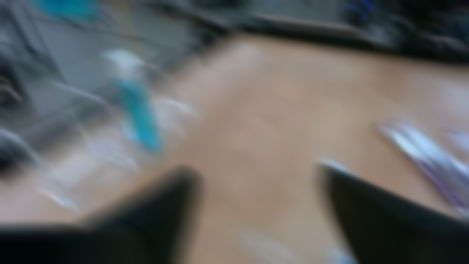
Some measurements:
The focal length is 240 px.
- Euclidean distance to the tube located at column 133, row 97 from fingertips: 16.6 cm
